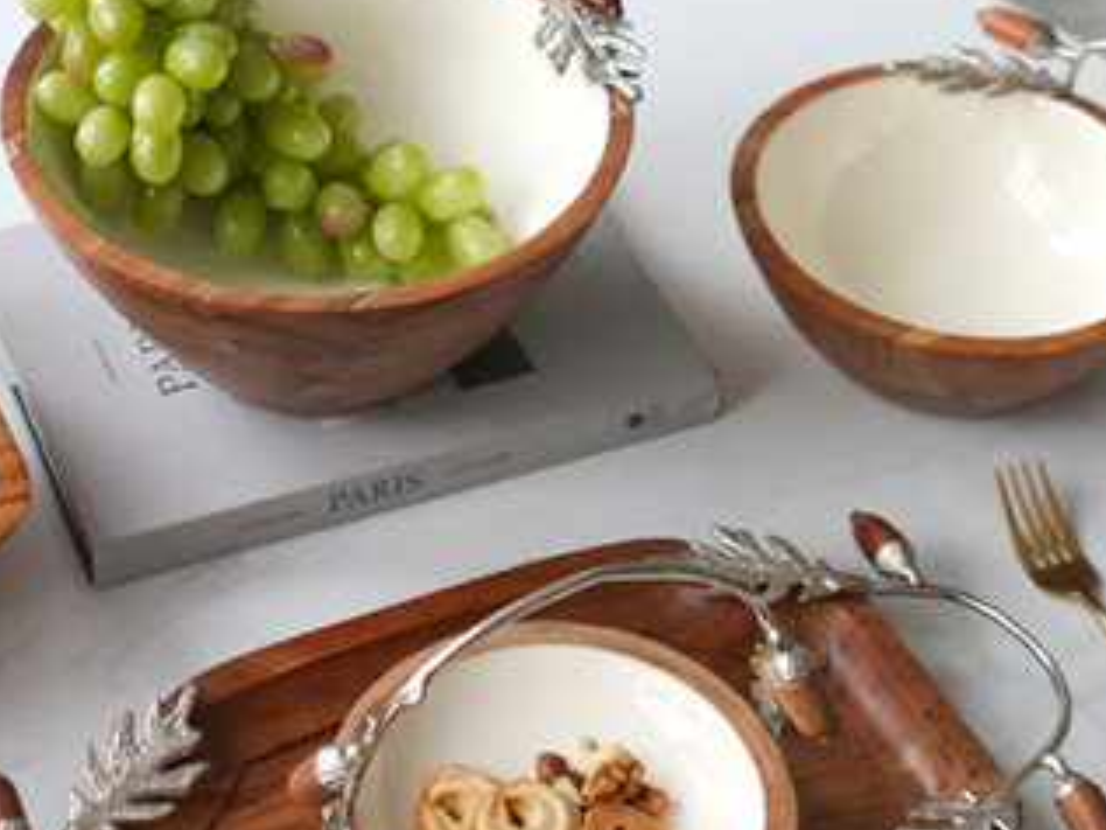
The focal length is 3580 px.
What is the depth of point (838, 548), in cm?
149.3
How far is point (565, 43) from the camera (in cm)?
151.7
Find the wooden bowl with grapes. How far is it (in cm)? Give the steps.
Location: (302, 145)
Endpoints: (15, 68), (589, 222)
Apparent span = √((589 − 15)² + (222 − 68)²) = 594 px
True span ≈ 25.2 cm
Depth = focal length × true span ÷ apparent span = 3580 × 25.2 ÷ 594 = 151.9 cm
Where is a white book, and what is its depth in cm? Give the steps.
Location: (292, 464)
Endpoints: (33, 429), (719, 386)
Apparent span = √((719 − 33)² + (429 − 386)²) = 687 px
True span ≈ 29.3 cm
Depth = focal length × true span ÷ apparent span = 3580 × 29.3 ÷ 687 = 152.7 cm
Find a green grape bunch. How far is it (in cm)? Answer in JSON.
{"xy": [229, 110], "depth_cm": 150.2}
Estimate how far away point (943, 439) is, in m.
1.542
